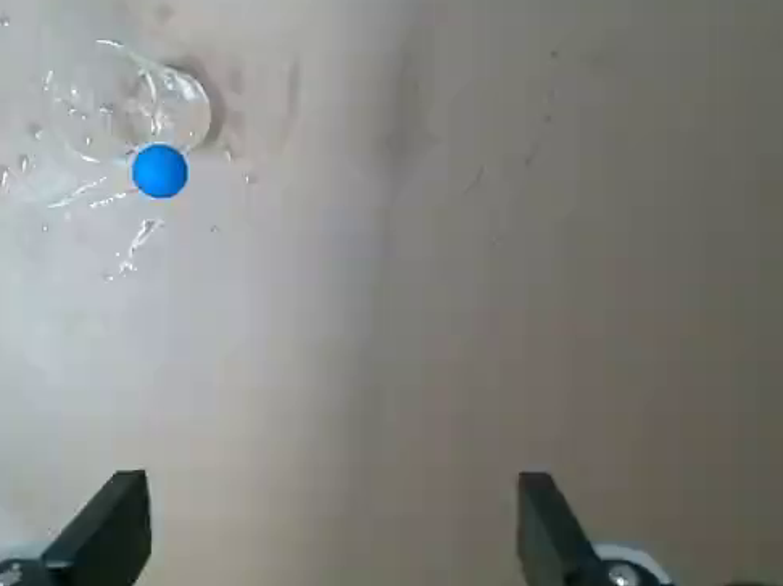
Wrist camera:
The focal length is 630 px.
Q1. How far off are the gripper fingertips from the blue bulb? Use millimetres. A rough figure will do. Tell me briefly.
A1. From the fingertips, the distance to the blue bulb comes to 294 millimeters.

